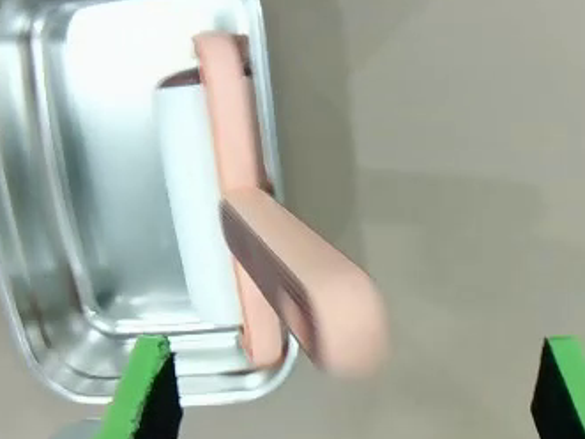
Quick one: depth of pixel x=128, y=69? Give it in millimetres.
Around 286mm
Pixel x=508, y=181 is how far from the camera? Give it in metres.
Around 0.283m
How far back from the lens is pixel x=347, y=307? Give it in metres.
Around 0.145m
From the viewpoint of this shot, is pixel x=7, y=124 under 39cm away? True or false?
True
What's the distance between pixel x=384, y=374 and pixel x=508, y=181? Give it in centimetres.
Around 11.7cm
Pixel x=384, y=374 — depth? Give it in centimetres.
Around 32.0cm
